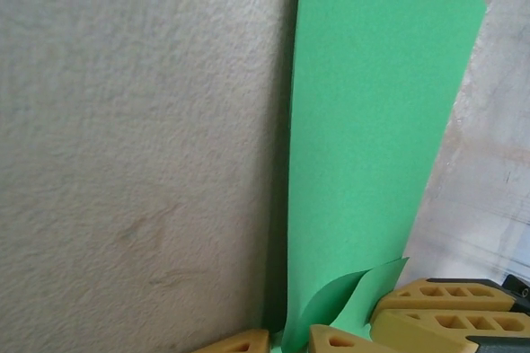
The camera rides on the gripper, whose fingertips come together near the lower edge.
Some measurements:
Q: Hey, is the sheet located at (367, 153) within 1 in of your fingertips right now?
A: nope
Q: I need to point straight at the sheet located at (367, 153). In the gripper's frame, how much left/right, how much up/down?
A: right by 0.9 in, then up by 1.7 in
